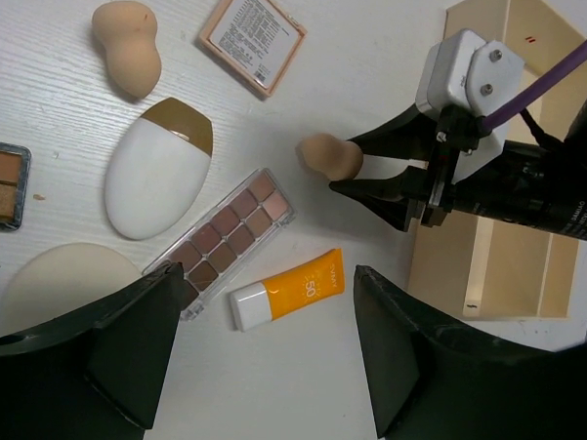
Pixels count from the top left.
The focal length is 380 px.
Where along the depth axis is the tube @ (288,296), counting from the camera? (in mm) Reply in plain English.
=> 322 mm from the camera.
distance from camera to the egg @ (156,177)? (in mm) Reply in plain English.
=> About 257 mm.
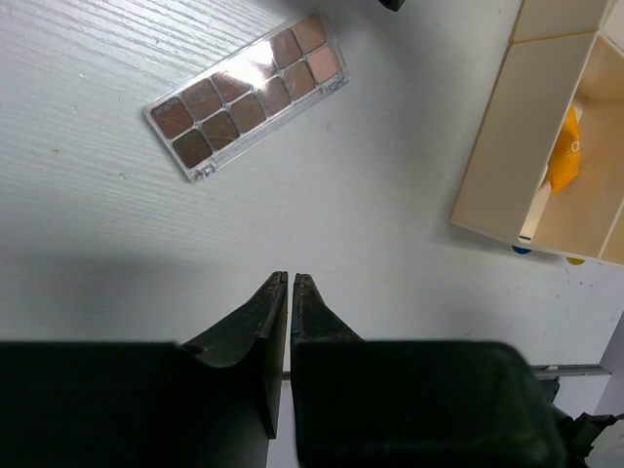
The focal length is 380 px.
Where along the depth axis is the long brown-pink palette @ (246,96), counting from the camera? (in mm) Reply in plain English.
=> 239 mm from the camera.
distance from camera to the orange tube @ (564,151)? (in mm) Reply in plain English.
=> About 369 mm.
